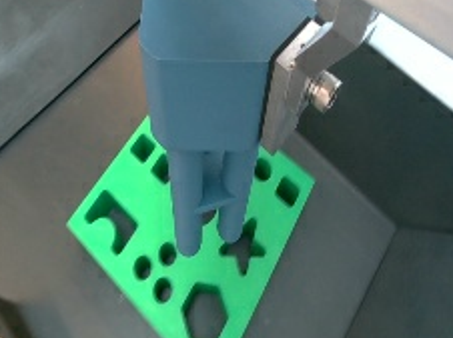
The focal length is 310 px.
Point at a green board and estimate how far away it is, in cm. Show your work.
Position in the image: (203, 305)
Endpoints: (87, 196), (268, 282)
Apparent size = √((268 − 87)² + (282 − 196)²) = 200 px
Real size ≈ 24.0 cm
Depth = focal length × real size ÷ apparent size = 310 × 24.0 ÷ 200 = 37.2 cm
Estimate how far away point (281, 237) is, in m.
0.386
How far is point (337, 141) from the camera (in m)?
0.456
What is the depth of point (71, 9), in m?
0.523
